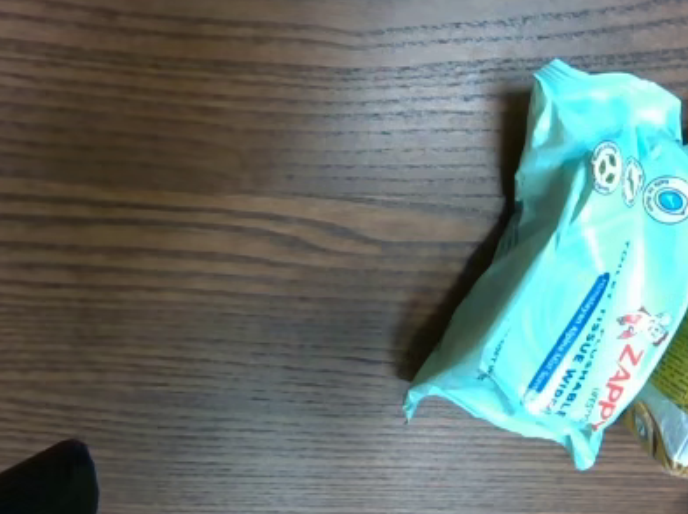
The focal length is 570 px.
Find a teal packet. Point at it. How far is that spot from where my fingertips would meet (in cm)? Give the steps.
Where the fingertips would meet: pixel (378, 473), depth ≈ 9.5 cm
Teal packet: pixel (629, 198), depth ≈ 15.9 cm
Forward = object depth - fingertip depth = 15.9 - 9.5 = 6.4 cm
Right of the fingertips ≈ 7.0 cm
Down from the fingertips ≈ -5.5 cm
Distance = √(forward² + right² + down²) = √(6.4² + 7.0² + (-5.5)²) = 11.0 cm
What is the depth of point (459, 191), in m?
0.189
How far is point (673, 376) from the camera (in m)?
0.187
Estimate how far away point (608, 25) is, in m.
0.178
